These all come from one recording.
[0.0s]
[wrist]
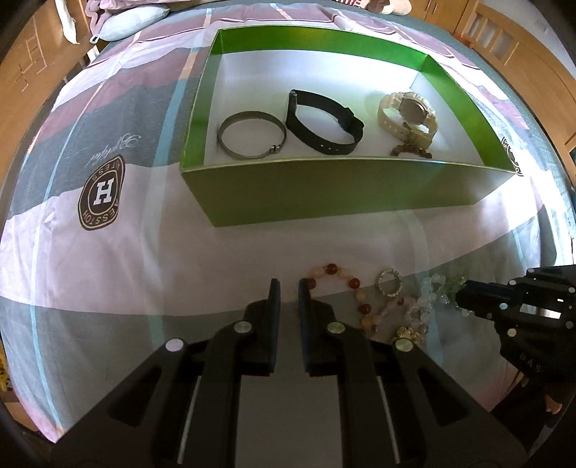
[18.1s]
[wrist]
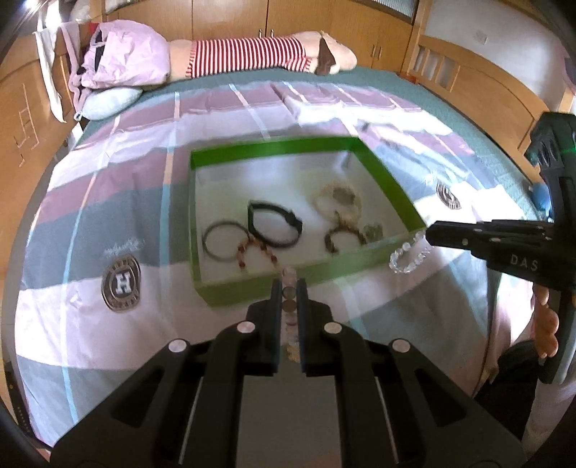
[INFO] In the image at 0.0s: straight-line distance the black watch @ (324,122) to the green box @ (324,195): 0.11 m.
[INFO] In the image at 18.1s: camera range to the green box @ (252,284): 0.20 m.
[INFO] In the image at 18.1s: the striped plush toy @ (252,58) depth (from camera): 0.74 m.
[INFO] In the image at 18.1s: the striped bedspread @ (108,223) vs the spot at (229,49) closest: The striped bedspread @ (108,223).
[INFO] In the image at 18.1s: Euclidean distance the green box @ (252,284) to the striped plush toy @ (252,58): 0.97 m.
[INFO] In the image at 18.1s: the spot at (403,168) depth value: 0.42 m.
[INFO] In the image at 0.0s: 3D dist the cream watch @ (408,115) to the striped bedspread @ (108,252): 0.34 m.
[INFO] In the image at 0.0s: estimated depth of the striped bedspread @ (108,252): 0.14 m.
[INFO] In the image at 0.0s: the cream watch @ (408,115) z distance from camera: 0.21 m.
